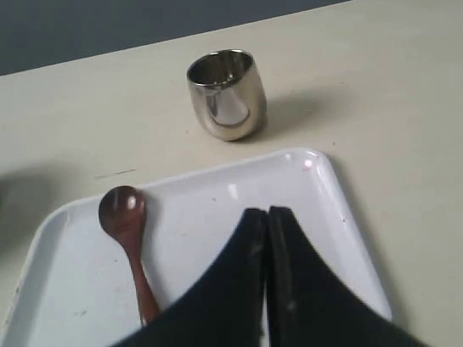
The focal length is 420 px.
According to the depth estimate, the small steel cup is 15 inches from the camera.
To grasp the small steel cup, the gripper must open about 3 inches.
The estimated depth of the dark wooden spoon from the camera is 13 inches.
